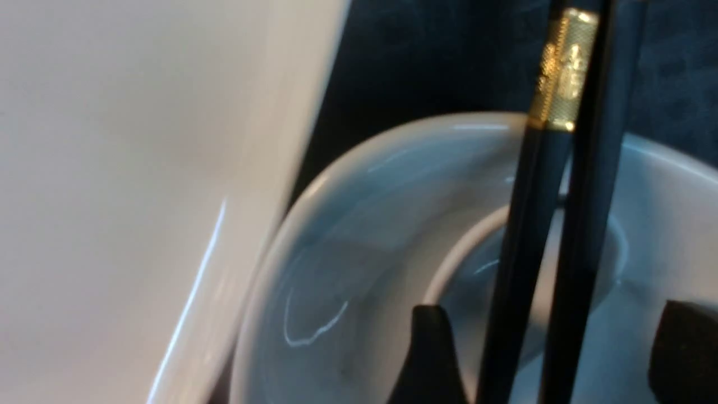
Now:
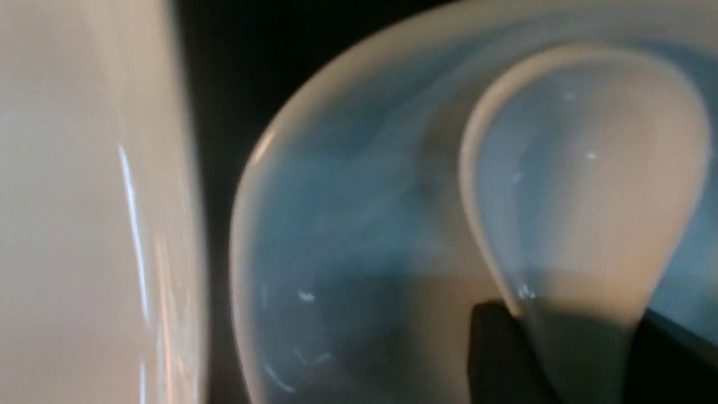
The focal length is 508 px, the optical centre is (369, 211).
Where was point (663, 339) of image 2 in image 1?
on the gripper
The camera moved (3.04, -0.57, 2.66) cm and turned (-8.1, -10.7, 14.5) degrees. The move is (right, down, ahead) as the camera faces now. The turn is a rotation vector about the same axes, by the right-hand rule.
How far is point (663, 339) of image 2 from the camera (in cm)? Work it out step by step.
In image 1: it moves with the camera, so can't triangulate
Depth by eye ~ 9.7 cm
